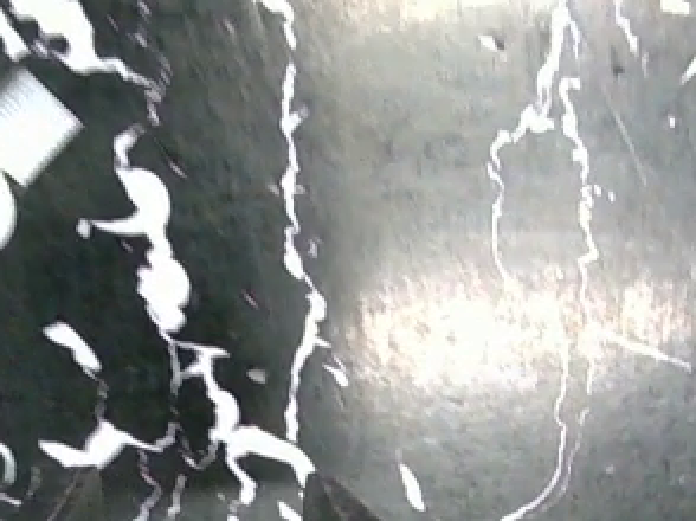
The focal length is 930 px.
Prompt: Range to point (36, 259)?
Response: 15.8 cm

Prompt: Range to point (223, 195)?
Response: 15.9 cm

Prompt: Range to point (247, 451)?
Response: 17.2 cm

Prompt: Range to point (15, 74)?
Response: 15.0 cm

